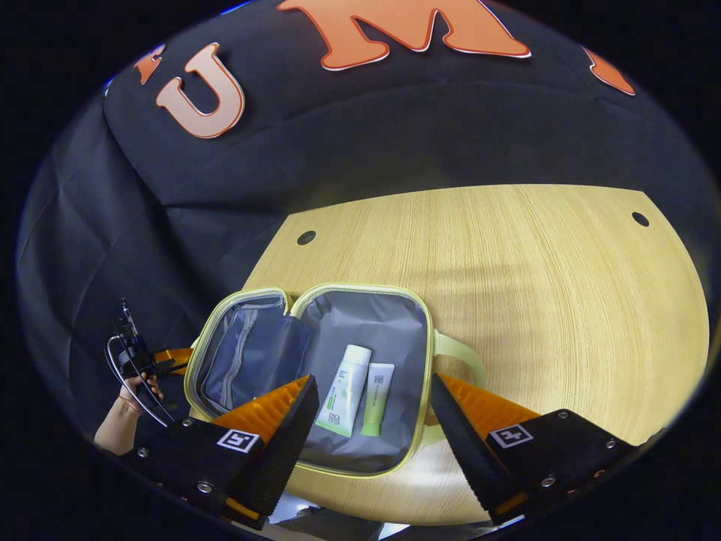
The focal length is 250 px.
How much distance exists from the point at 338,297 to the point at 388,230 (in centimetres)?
22.7

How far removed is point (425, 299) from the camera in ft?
1.20

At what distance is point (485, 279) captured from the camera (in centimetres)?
34.5

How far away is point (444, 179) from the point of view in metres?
0.47

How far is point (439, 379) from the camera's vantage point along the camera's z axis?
0.13 meters

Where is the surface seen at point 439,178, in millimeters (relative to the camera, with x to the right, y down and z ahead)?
(173, -232, 476)

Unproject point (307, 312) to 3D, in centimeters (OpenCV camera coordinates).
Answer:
(-8.1, 7.1, 35.4)

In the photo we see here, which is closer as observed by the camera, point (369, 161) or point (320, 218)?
point (369, 161)

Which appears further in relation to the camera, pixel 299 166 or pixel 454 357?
pixel 299 166

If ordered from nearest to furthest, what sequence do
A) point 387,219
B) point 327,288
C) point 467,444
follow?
point 467,444, point 327,288, point 387,219

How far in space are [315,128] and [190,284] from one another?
2.325 feet

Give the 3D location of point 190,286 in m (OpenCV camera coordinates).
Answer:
(-0.616, 0.061, 0.711)

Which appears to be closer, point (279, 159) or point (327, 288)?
point (327, 288)

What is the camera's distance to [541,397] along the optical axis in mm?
196

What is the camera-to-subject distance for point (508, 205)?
1.399 feet

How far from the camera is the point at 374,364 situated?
0.29 m

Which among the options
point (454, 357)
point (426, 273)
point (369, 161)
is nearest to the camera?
point (454, 357)

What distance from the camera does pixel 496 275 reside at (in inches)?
13.49

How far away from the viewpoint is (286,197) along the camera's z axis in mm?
577

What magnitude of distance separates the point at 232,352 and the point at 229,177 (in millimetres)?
477

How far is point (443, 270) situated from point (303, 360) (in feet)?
0.90

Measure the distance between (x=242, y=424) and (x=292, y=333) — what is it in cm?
23.9

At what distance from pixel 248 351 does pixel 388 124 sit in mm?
519
